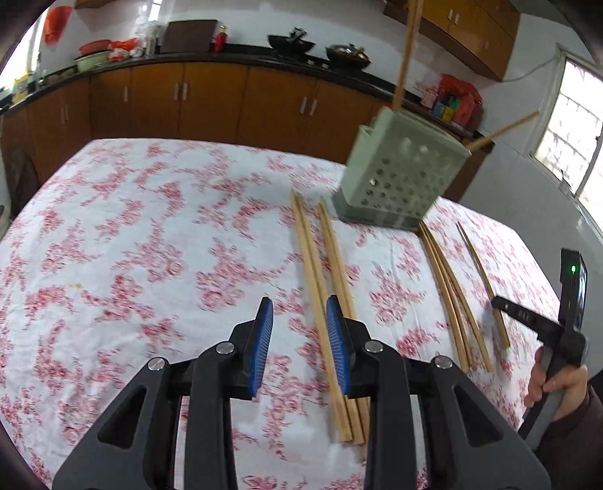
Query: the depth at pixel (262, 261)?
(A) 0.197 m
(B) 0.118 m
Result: A
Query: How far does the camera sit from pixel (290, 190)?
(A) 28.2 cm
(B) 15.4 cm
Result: A
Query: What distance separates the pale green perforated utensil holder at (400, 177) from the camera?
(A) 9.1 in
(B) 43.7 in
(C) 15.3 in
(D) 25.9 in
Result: A
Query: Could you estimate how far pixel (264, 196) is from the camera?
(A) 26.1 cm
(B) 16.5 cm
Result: A
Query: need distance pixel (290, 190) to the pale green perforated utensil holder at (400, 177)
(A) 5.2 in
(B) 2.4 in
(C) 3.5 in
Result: A
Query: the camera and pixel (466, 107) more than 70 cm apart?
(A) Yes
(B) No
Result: A
